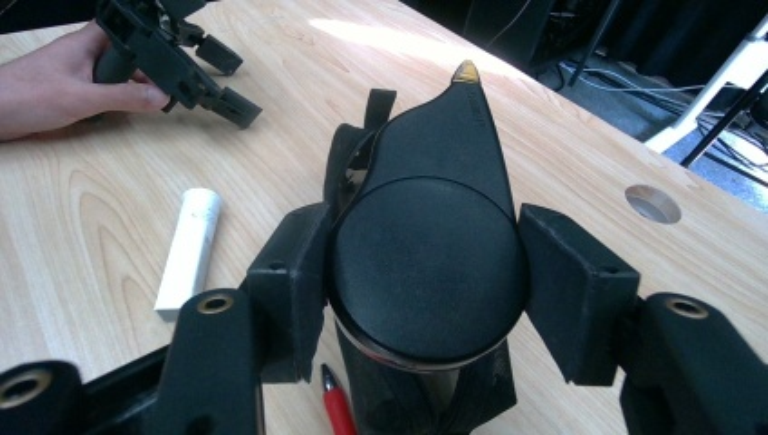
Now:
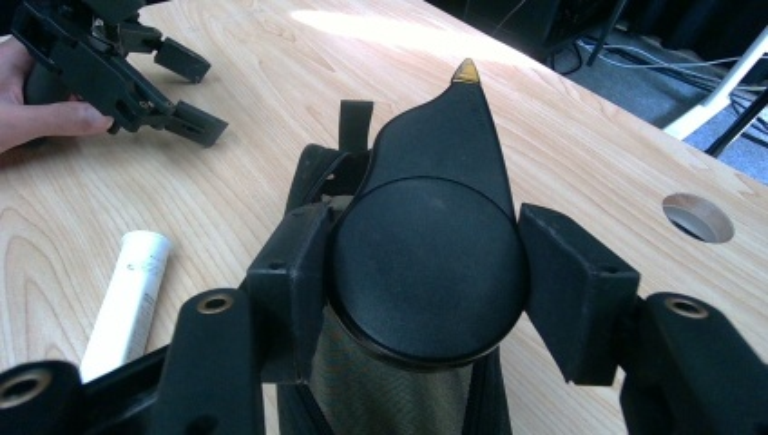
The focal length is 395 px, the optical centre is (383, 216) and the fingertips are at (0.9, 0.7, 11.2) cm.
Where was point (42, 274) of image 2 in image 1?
[112, 223]
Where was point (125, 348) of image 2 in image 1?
[194, 279]
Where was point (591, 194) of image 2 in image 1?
[567, 182]
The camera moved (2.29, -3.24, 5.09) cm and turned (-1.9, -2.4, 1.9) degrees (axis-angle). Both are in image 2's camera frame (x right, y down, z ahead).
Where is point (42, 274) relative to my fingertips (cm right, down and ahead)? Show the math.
In image 1: (112, 223)
Lens distortion: small
Without the rotation = (112, 223) rotated by (1.9, 2.4, -1.9) degrees = (136, 218)
Shift in x = 136 − 42 = 94 px
Pixels from centre = 136 − 383 = -247 px
Depth = (focal length × move right − pixels from centre × move ahead) ÷ shift = (395 × 2.29 − (-247) × 5.09) ÷ 94 = (904.55 − (-1257.23)) ÷ 94 = 2161.78 ÷ 94 = 23.0 cm
Right of the camera ≈ -20.1 cm
Down from the camera ≈ 3.4 cm
From the fingertips = (right, down, depth) − fingertips = (-20.1, 3.4, 23.0) − (0.9, 0.7, 11.2) = (-21.0, 2.7, 11.8) cm
Is that point where the fingertips would close? no
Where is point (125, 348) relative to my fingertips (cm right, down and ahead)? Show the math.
In image 1: (194, 279)
Lens distortion: small
Without the rotation = (194, 279) rotated by (1.9, 2.4, -1.9) degrees = (217, 270)
Shift in x = 217 − 125 = 92 px
Pixels from centre = 217 − 383 = -166 px
Depth = (focal length × move right − pixels from centre × move ahead) ÷ shift = (395 × 2.29 − (-166) × 5.09) ÷ 92 = (904.55 − (-844.94)) ÷ 92 = 1749.49 ÷ 92 = 19.0 cm
Right of the camera = (x − centre x) × depth ÷ focal length = (125 − 383) × 19.0 ÷ 395 = -12.4 cm
Down from the camera = (y − centre y) × depth ÷ focal length = (348 − 216) × 19.0 ÷ 395 = 6.3 cm
From the fingertips = (right, down, depth) − fingertips = (-12.4, 6.3, 19.0) − (0.9, 0.7, 11.2) = (-13.3, 5.6, 7.8) cm
Is that point where the fingertips would close? no
